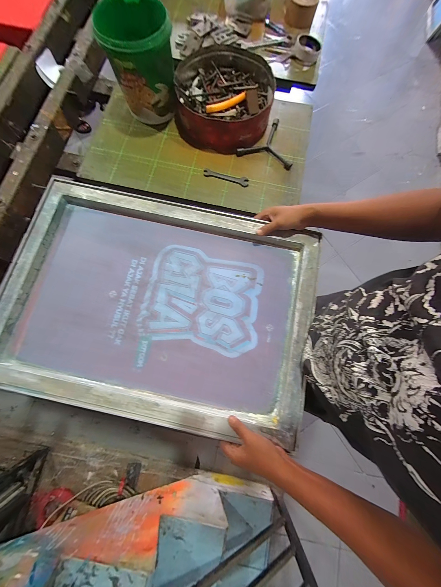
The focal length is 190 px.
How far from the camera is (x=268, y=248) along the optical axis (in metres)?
0.480

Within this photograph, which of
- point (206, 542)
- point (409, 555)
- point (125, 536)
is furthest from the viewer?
point (206, 542)

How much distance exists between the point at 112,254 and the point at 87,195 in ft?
0.509

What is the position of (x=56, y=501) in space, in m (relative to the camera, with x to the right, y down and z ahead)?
(-0.866, 1.101, 1.014)

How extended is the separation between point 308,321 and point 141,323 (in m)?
0.373

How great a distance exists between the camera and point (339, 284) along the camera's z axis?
1.510 metres

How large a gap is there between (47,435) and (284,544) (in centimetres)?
147.3

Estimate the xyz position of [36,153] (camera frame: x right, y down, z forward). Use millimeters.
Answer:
(-455, -347, 475)

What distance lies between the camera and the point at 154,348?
425 mm

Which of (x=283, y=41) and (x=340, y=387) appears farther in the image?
(x=283, y=41)

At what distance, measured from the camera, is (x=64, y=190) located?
0.464 metres

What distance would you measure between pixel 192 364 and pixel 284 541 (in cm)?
138.9

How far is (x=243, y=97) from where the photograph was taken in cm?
53.0

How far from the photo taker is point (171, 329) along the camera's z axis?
1.423ft

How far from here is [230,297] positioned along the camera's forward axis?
452 mm

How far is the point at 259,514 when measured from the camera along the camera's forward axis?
1046 mm

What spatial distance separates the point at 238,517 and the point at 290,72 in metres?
1.925

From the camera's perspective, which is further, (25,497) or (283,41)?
(25,497)

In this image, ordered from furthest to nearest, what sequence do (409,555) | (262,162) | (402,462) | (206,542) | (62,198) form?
(206,542) > (262,162) > (62,198) > (409,555) > (402,462)

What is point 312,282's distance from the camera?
1.428 ft

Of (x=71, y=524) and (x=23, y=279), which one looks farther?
(x=71, y=524)

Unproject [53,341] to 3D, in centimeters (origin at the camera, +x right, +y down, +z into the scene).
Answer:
(-36.1, 10.5, 41.5)

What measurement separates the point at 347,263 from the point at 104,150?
1596 millimetres
